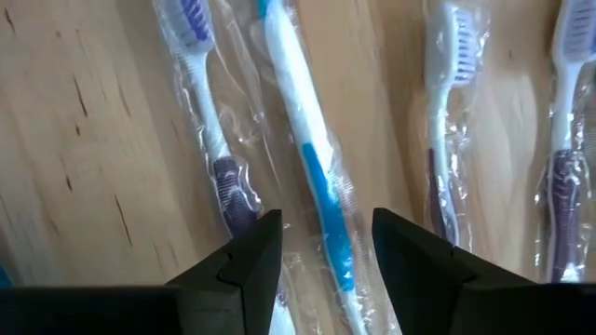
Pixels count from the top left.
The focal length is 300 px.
What's the distance to the purple-gripped toothbrush at (x=212, y=121) from the camera position? Use a full sentence. The picture puts the purple-gripped toothbrush at (x=212, y=121) at a depth of 11.0 cm.
Using depth, how far is the wooden counter at (x=84, y=140) from the spot at (x=125, y=221)? Use a full sentence. The estimated distance from the spot at (x=125, y=221) to the wooden counter at (x=84, y=140) is 3.2 cm.
Please tell me whether the spot at (x=491, y=228) or the spot at (x=125, y=221) is farther from the camera. Use a full sentence. Between the spot at (x=491, y=228) and the spot at (x=125, y=221), the greater distance from the camera belongs to the spot at (x=491, y=228).
the wooden counter at (x=84, y=140) further than 4.7 cm from cam
Answer yes or no. Yes
i need the depth for the spot at (x=406, y=150)
Use a full sentence. The camera is separated from the spot at (x=406, y=150) by 12.7 cm.
Along the viewing direction, how far away is the spot at (x=195, y=238)? Use a full sentence. The spot at (x=195, y=238) sits 11.5 cm from the camera.
